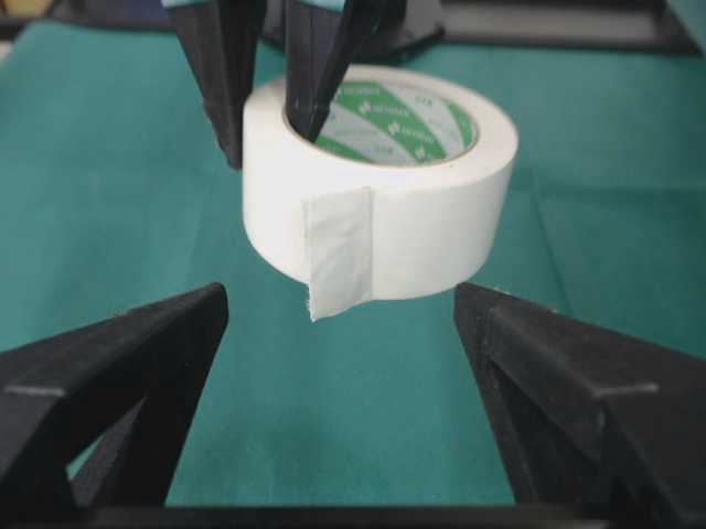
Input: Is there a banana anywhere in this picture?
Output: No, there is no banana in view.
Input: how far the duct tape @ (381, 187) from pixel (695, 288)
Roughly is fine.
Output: 13 inches
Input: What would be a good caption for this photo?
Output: A roll of white tape is held by dark gripper fingers above a green surface.
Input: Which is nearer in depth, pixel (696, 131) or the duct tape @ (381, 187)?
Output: the duct tape @ (381, 187)
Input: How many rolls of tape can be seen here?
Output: Just one
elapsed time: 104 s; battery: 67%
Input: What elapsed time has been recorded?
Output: 104 s
